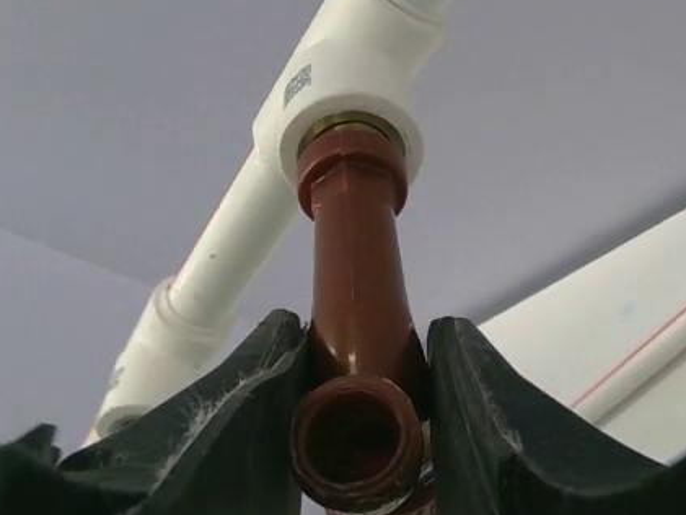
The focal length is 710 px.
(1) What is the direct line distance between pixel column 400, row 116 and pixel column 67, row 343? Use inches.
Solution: Approx. 31.8 in.
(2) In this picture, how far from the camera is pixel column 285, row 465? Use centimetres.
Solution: Approx. 7.2 cm.
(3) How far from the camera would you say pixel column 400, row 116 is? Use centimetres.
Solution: Approx. 17.4 cm.
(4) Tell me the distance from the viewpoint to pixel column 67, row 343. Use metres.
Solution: Approx. 0.886 m.
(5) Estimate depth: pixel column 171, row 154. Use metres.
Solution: Approx. 0.708 m.
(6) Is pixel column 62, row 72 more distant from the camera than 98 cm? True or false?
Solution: False.
